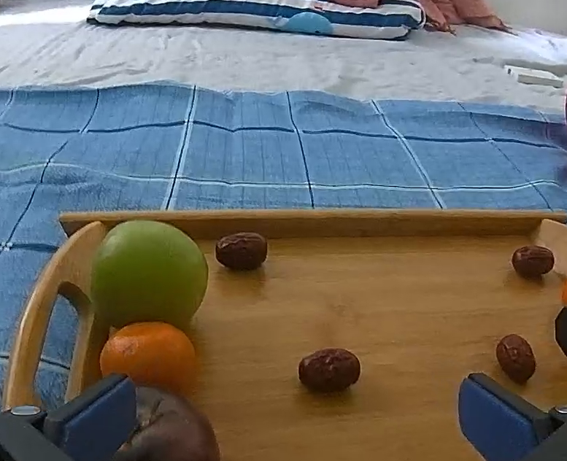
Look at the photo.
The camera sees the striped pillow seen at (260, 5) at a depth of 105 cm.
Seen from the camera, pixel (83, 308) lies at a depth of 28 cm.
The distance from pixel (418, 387) to the grey bed seen at (85, 49) is 85 cm.
The direct distance between the striped pillow seen at (260, 5) and the blue checked blanket seen at (231, 151) works out to 68 cm.
The picture puts the blue checked blanket seen at (231, 151) at a depth of 49 cm.
Measured from the camera, pixel (418, 387) is 26 cm away.
The distance between the lens and the grey bed seen at (85, 49) is 88 cm.
The distance between the lens and pixel (260, 21) is 106 cm.
